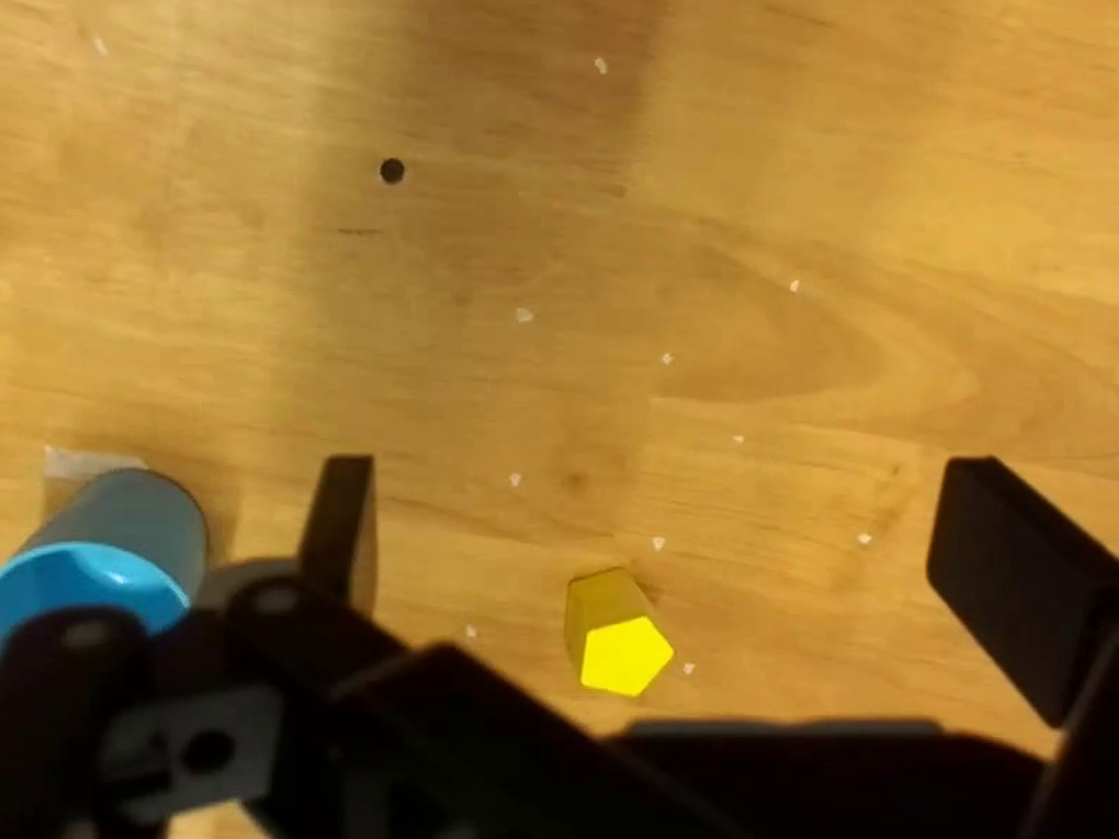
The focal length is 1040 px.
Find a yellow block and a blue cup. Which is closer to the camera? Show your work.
Yellow block: pixel (618, 640), depth ≈ 44.9 cm
Blue cup: pixel (133, 537), depth ≈ 37.1 cm
Depths: 37.1 < 44.9
Answer: blue cup
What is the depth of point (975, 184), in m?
0.42
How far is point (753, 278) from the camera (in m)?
0.43
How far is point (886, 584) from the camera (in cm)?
48.4
